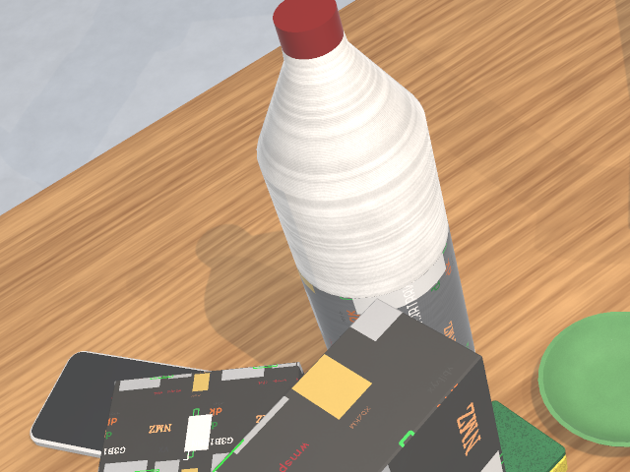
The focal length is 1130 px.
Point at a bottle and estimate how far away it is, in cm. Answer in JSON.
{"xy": [355, 182], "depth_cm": 53.9}
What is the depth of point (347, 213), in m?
0.550
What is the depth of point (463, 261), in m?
0.803
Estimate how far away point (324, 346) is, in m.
0.780
